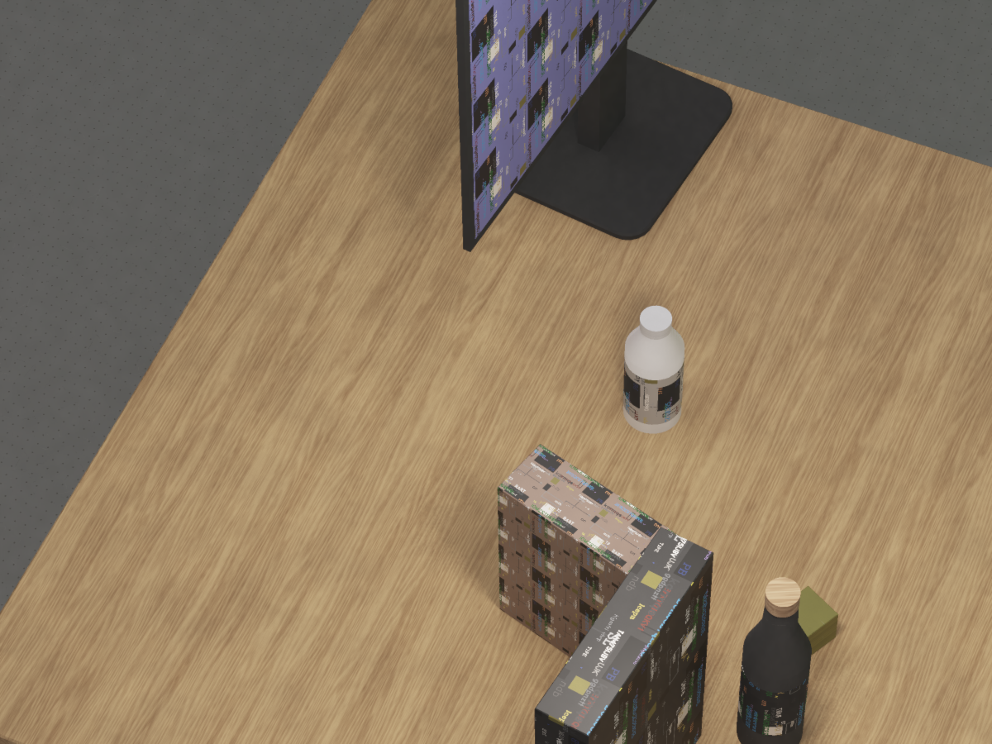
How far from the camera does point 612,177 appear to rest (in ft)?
11.832

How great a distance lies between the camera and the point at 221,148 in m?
4.849

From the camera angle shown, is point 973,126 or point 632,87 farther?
point 973,126

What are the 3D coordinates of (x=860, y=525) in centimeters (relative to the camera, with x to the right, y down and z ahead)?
(34.4, 14.4, 336.7)

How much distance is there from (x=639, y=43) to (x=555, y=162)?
1362 millimetres

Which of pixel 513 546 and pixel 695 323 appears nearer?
pixel 513 546

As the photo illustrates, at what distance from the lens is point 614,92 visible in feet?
11.782

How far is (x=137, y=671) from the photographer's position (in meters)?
3.281

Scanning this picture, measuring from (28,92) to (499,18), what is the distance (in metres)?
1.845

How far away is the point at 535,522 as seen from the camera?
10.333 ft

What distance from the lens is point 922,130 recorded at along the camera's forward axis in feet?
15.925

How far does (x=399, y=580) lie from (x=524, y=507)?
0.235 m

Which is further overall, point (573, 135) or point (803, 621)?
point (573, 135)

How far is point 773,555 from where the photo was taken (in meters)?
3.348

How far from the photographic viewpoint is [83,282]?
185.70 inches

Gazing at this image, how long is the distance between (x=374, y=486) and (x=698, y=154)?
511mm

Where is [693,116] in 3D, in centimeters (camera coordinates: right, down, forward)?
(20.1, -26.1, 365.3)
